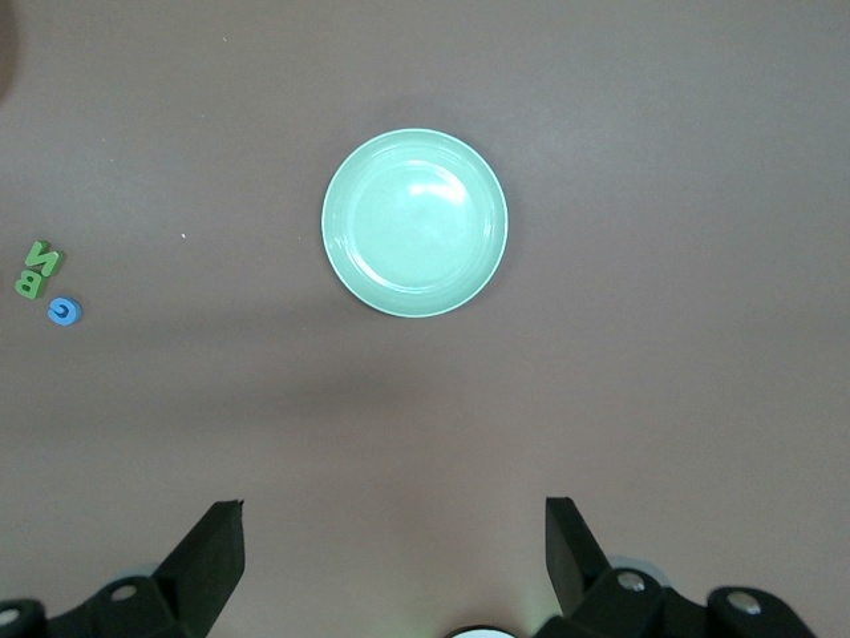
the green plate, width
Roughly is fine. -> Approx. 8 inches
